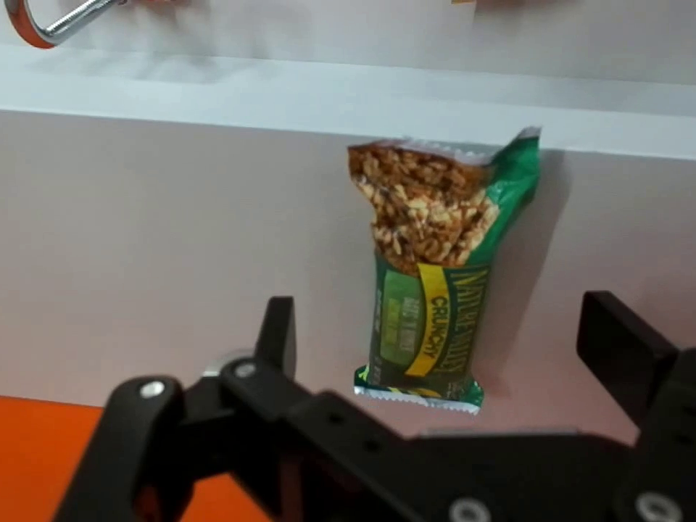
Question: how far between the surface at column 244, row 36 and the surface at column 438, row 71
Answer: 248 mm

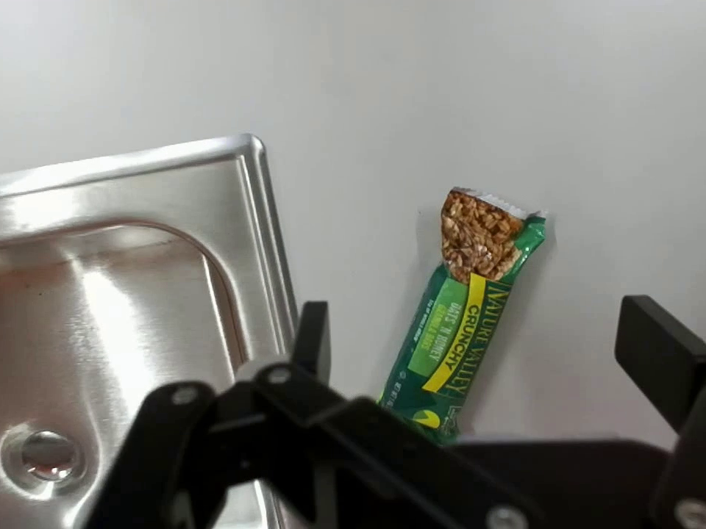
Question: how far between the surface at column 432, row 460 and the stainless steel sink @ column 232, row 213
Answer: 220 mm

